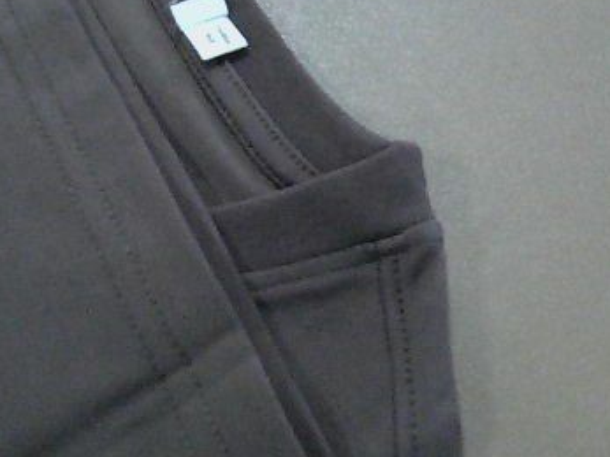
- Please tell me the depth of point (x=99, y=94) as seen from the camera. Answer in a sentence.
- It's 19.5 cm away.
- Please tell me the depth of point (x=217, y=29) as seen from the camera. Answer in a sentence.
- It's 20.0 cm away.
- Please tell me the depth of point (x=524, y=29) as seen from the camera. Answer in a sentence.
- It's 20.1 cm away.
